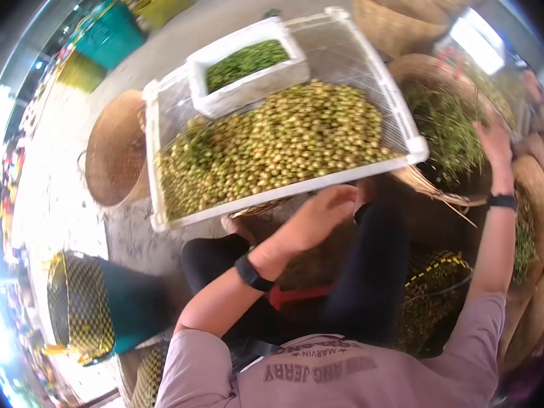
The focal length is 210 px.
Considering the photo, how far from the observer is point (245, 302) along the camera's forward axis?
302 millimetres

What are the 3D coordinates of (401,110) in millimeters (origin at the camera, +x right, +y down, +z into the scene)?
(344, -253, 439)

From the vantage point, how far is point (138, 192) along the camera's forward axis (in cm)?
75.6

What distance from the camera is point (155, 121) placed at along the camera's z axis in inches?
25.97

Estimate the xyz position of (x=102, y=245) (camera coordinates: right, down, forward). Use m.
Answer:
(-1.550, 0.359, 1.415)

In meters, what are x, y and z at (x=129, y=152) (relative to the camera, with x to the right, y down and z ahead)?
(-0.975, -0.362, 1.165)

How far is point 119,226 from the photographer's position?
1.38m

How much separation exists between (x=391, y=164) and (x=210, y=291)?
1.574ft

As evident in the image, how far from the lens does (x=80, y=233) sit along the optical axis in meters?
1.55

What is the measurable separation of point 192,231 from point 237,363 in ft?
2.89

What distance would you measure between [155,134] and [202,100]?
0.908 ft

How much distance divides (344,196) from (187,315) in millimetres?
325

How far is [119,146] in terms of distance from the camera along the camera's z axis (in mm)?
1057

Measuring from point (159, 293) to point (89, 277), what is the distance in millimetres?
603

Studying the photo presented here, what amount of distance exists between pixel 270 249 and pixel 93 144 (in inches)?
51.62

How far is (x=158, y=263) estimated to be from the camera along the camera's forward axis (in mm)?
1184

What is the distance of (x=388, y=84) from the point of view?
451 millimetres

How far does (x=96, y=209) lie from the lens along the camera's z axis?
148.1 cm
